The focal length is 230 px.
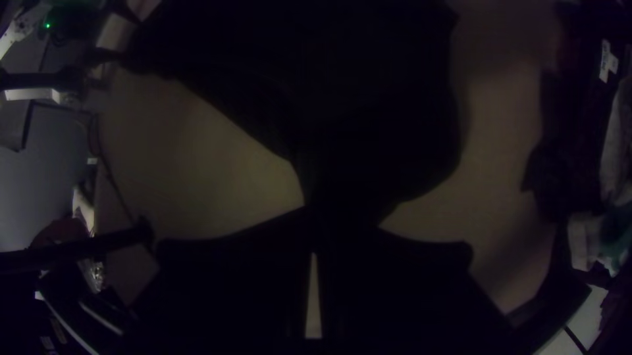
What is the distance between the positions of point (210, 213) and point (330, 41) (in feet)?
0.722

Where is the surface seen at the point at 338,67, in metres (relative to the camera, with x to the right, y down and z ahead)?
(0.018, -0.067, 0.173)

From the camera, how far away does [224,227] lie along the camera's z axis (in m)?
0.228

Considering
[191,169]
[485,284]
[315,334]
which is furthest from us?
[191,169]

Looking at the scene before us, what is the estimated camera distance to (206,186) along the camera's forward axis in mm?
236

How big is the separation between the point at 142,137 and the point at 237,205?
0.212 meters

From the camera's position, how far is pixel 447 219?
0.554 feet

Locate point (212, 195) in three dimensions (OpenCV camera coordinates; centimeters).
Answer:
(-11.8, 5.1, 23.3)

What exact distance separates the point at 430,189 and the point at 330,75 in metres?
0.125

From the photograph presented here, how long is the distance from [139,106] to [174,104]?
10.4 centimetres

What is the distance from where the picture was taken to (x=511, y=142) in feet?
0.500

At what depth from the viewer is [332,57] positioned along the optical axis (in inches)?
6.87

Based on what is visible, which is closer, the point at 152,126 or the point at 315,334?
the point at 315,334

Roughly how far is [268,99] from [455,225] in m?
0.199

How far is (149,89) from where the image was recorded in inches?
10.87

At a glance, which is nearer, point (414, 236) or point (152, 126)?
point (414, 236)

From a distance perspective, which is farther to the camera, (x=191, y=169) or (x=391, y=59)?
(x=191, y=169)

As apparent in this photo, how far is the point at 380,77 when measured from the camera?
0.539 feet

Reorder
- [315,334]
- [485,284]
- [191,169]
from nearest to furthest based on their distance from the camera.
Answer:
[485,284] < [315,334] < [191,169]

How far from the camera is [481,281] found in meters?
0.153

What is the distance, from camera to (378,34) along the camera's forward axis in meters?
0.165

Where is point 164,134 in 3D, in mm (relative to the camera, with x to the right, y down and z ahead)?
(-208, -22, 259)

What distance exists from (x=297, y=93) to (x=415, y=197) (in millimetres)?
129
